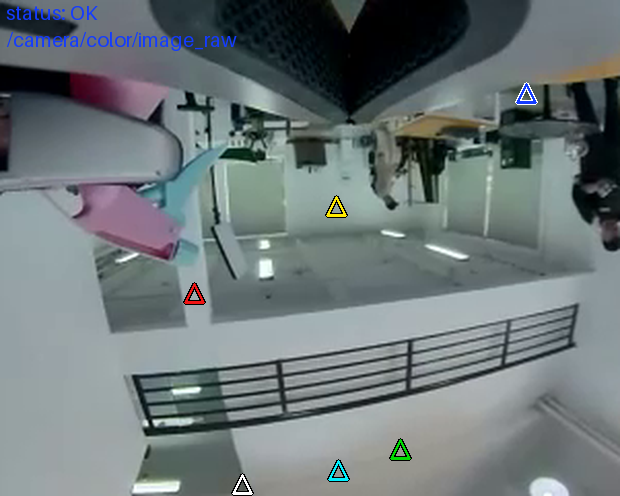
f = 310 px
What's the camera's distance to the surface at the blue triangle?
Approximately 310 cm.

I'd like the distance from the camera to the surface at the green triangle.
329 cm or so.

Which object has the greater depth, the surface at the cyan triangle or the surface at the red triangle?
I'd go with the surface at the cyan triangle.

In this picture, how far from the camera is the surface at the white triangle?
340 cm or so.

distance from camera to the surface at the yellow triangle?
Its depth is about 723 cm.

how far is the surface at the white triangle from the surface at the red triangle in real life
About 284 cm.

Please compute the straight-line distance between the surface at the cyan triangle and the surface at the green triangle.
Looks like 82 cm.

